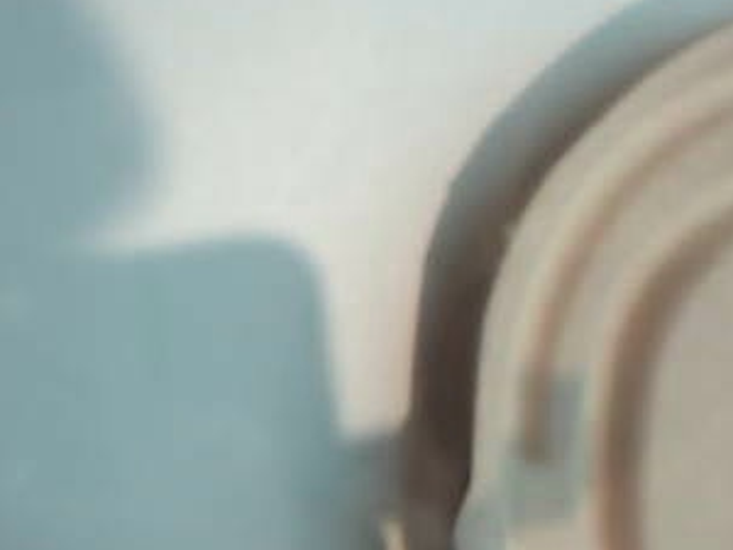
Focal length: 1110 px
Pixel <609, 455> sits 5.3 inches from the camera.
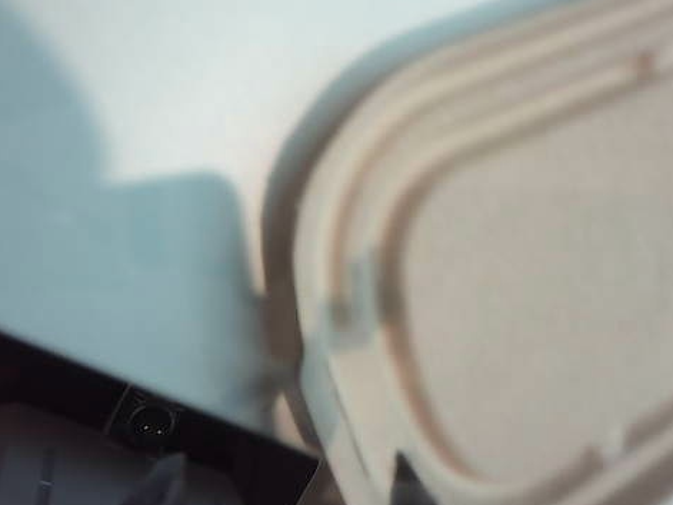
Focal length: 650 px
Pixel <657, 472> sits 7.2 inches from the camera.
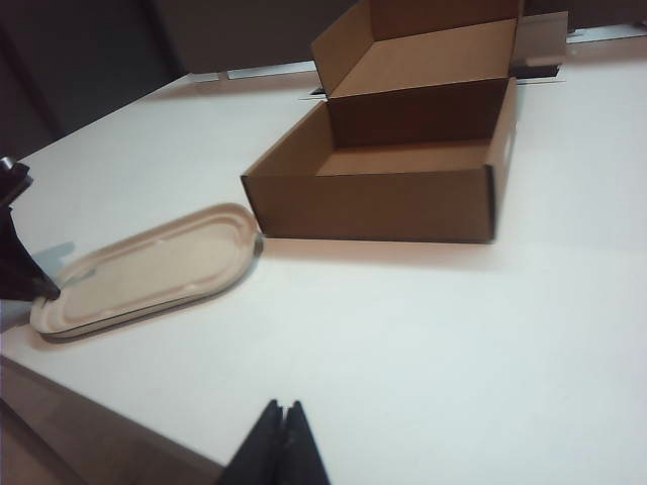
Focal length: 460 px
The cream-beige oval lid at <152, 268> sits 16.1 inches from the camera.
